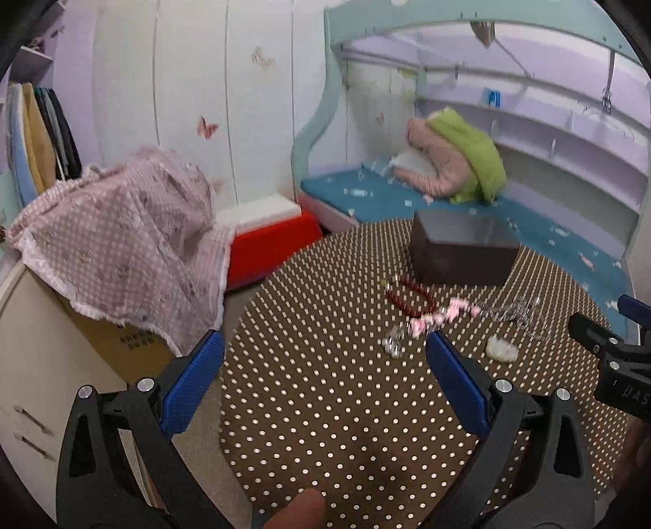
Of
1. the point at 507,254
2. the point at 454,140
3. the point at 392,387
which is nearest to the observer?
the point at 392,387

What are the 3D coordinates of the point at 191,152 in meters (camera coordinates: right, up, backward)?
(-0.723, 0.592, -1.115)

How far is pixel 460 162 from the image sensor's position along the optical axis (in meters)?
1.158

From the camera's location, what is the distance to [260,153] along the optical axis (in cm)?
133.9

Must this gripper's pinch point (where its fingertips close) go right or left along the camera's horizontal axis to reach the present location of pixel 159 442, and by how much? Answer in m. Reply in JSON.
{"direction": "left", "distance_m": 0.041}

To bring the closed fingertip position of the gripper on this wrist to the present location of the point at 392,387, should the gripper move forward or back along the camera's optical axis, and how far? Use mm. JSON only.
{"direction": "forward", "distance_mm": 67}

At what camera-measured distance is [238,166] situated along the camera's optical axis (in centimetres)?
130.6

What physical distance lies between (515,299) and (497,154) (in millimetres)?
1378

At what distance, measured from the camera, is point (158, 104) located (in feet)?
2.848

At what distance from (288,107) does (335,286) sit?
1364mm

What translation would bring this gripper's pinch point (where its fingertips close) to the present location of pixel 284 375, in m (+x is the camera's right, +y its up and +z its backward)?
(-0.038, -0.070, -0.081)

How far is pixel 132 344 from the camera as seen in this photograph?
0.669 meters

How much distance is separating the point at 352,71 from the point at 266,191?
3.328 feet

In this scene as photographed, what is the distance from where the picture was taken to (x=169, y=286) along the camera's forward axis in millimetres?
603

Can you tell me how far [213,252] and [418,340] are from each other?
104.9cm

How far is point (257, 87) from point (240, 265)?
100.2cm

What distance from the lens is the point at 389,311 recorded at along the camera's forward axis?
0.277m

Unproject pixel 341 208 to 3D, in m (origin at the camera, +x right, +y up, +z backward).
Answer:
(0.079, 0.264, -1.225)

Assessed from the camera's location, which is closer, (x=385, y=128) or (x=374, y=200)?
(x=374, y=200)

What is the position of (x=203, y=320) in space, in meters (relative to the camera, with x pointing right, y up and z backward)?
(-0.410, -0.194, -0.751)

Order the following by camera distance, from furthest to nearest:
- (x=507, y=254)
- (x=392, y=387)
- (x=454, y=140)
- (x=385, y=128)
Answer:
1. (x=385, y=128)
2. (x=454, y=140)
3. (x=507, y=254)
4. (x=392, y=387)

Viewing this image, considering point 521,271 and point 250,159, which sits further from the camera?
point 250,159

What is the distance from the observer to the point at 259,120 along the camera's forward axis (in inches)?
48.24

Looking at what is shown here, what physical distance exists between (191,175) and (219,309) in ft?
1.944

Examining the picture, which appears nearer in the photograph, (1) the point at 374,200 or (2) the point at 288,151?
(1) the point at 374,200

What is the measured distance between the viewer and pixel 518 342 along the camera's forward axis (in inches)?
8.54

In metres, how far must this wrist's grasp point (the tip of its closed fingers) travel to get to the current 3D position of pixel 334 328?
0.134
